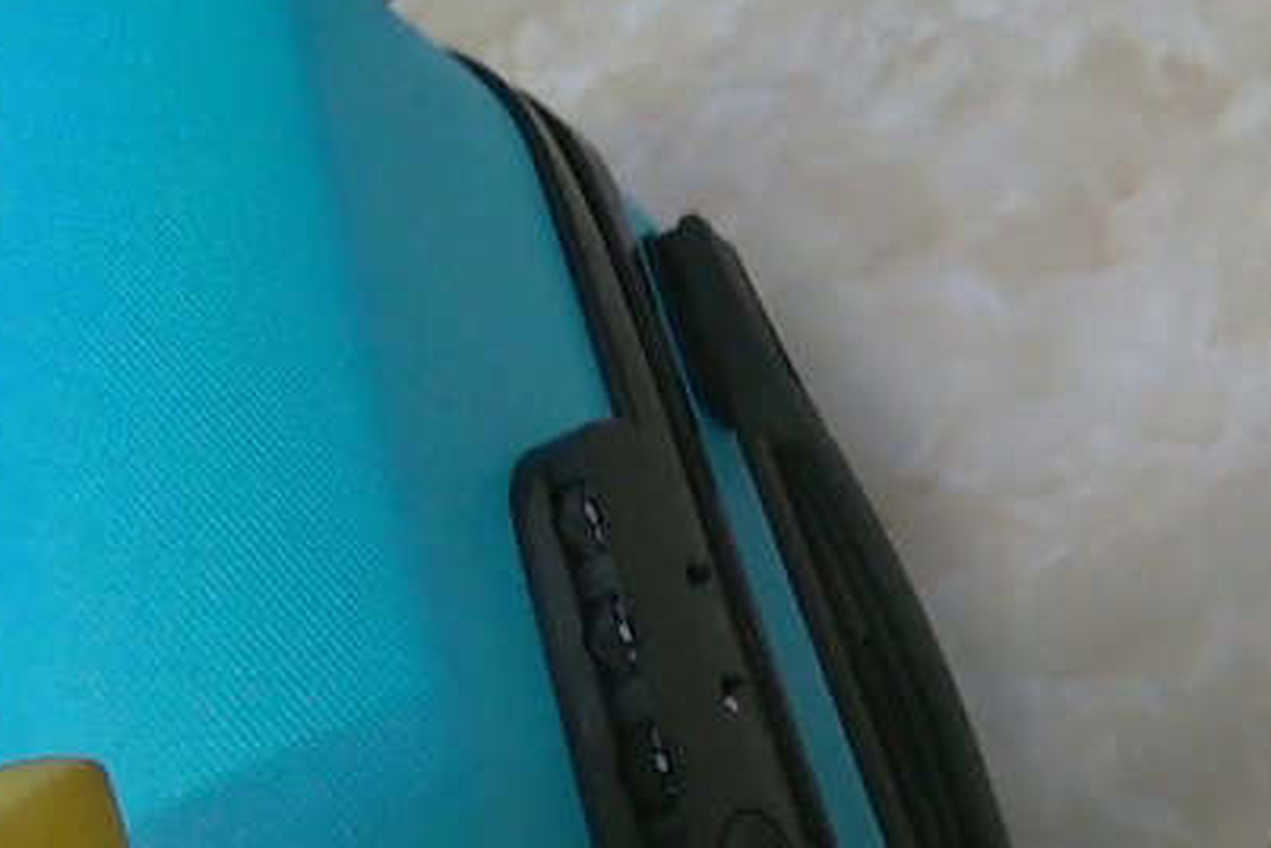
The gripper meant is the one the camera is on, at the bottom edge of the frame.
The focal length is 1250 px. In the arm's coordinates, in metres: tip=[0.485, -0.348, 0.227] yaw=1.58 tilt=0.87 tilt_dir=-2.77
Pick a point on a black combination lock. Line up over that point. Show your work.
Black combination lock: pixel (665, 751)
Spot straight below the gripper: (1058, 824)
Offset right in the image ≈ -0.024 m
Offset up in the image ≈ 0.008 m
Image right, in the arm's axes = (cos(yaw), sin(yaw)) = (cos(1.58), sin(1.58)) = (-0.009, 1.000)
Image up, in the arm's axes = (-sin(yaw), cos(yaw)) = (-1.000, -0.009)
Move = offset right * image right + offset up * image up = -0.024 * (-0.009, 1.000) + 0.008 * (-1.000, -0.009) = (-0.008, -0.024) m
Target = tip + move = (0.485, -0.348) + (-0.008, -0.024) = (0.477, -0.372) m
Length of the move = sqrt((-0.008)^2 + (-0.024)^2) = 0.025 m
Lined up before the move (within 0.02 m)? 0.025 >= 0.02, so no
